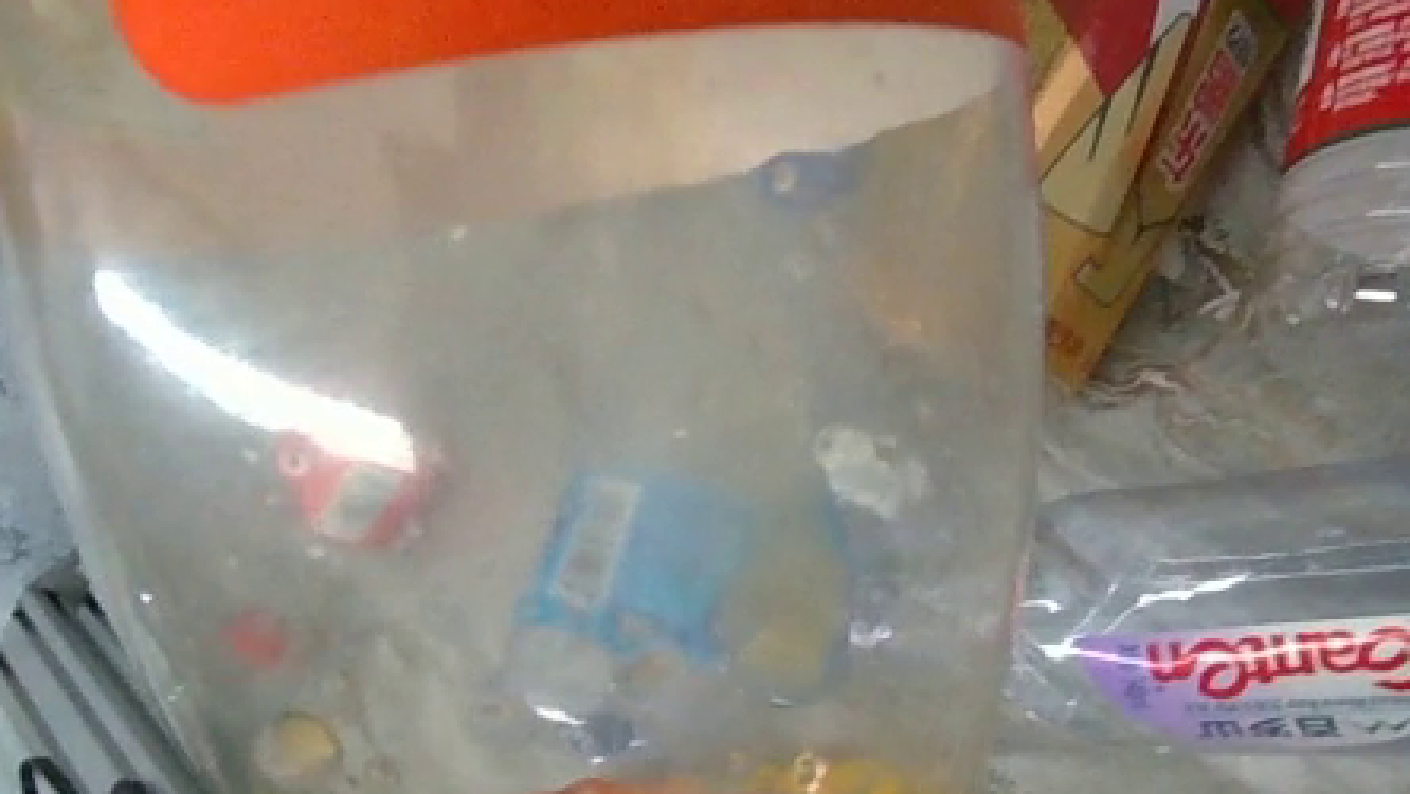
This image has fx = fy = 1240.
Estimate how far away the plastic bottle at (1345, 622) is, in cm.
22.2
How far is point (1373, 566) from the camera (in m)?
0.21
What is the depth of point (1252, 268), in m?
0.29
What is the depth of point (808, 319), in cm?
5.7
